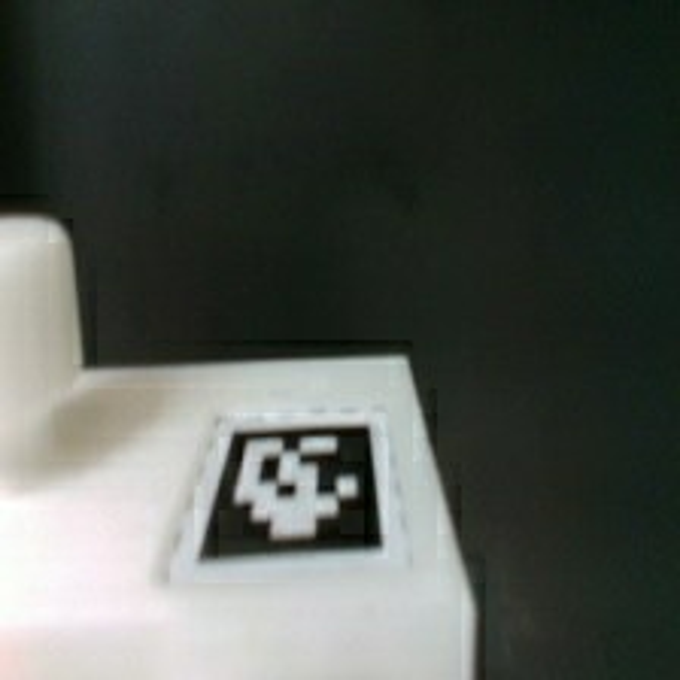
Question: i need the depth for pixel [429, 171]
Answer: 13.2 centimeters from the camera.

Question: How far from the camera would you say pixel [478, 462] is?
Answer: It's about 14.5 centimeters away.

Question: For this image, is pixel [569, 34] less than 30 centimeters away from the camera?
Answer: yes

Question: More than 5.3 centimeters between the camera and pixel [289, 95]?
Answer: yes

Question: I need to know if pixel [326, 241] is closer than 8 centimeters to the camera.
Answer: no

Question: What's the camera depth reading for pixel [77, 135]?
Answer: Pixel [77, 135] sits about 13.1 centimeters away.

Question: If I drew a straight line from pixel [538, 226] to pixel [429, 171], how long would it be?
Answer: Looks like 3.2 centimeters.

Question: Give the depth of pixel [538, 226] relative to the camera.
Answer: It's about 13.4 centimeters away.

